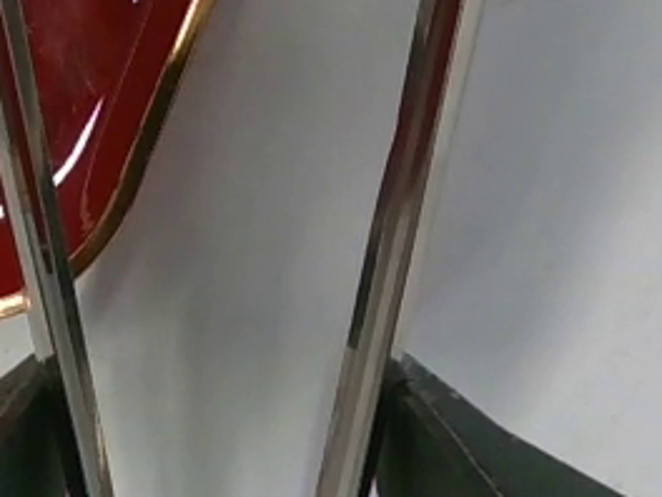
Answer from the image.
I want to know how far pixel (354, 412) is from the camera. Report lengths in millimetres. 163 millimetres
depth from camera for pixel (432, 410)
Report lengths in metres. 0.117 metres
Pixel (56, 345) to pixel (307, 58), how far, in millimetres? 57 millimetres
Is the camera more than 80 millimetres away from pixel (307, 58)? yes
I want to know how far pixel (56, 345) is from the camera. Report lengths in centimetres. 14.5 centimetres
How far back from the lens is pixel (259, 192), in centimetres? 15.0 centimetres
